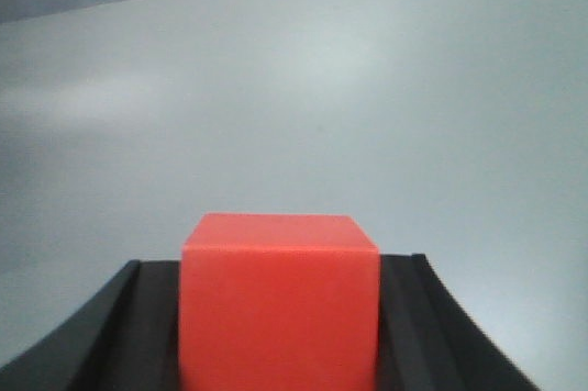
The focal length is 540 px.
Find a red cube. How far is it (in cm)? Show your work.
Position in the image: (280, 290)
Opposite edges: (179, 325), (376, 328)
Size in the image = sqrt((376 - 179)**2 + (328 - 325)**2) = 197 px
Actual size ~ 3.5 cm
Distance from the camera = focal length * actual size / size in the image = 540 * 3.5 / 197 = 9.6 cm
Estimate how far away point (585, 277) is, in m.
1.111
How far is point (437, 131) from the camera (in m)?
1.277
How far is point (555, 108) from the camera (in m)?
1.311
